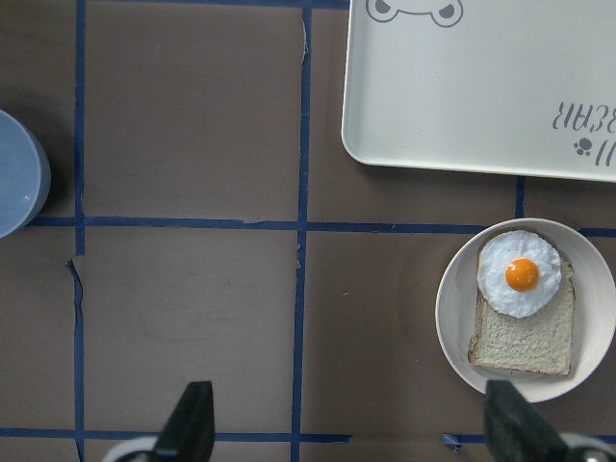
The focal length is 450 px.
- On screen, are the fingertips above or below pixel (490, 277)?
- In the image, the fingertips are below pixel (490, 277).
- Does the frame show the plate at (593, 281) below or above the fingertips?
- In the frame, the plate at (593, 281) is above the fingertips.
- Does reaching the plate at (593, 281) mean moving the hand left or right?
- Right.
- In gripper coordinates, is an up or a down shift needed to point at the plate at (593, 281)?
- Go down.
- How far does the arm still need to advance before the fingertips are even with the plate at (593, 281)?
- Still 31.9 centimeters.
